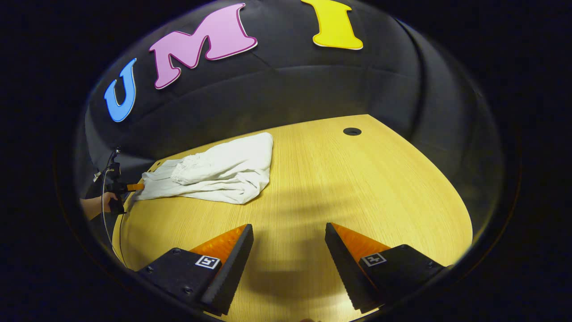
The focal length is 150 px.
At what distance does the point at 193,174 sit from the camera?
0.945ft

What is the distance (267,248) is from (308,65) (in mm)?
492

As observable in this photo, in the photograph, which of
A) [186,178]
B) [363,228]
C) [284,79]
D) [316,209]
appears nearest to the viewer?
[363,228]

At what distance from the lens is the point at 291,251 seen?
0.149 m

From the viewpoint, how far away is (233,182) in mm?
279

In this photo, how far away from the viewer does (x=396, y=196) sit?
6.64 inches

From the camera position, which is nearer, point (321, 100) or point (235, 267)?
point (235, 267)

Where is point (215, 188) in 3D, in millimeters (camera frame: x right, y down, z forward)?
(-151, 57, 271)

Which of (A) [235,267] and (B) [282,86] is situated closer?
(A) [235,267]

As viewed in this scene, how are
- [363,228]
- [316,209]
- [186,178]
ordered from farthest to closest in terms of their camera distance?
[186,178] > [316,209] > [363,228]

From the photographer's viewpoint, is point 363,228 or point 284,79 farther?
point 284,79

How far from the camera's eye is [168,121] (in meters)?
0.396

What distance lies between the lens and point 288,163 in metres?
0.310

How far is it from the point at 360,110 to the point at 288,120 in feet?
0.921

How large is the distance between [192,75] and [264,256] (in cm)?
53.2

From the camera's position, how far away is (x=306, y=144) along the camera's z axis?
359mm

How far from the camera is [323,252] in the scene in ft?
0.452

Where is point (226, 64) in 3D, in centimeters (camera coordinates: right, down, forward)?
(-17.3, -32.6, 28.7)

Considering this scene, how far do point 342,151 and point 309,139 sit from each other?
106 millimetres

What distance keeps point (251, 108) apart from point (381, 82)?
47.8cm

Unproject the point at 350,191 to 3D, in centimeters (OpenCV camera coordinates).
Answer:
(9.9, 4.8, 20.7)

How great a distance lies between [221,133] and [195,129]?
0.363ft

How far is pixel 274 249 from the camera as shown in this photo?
0.506 ft
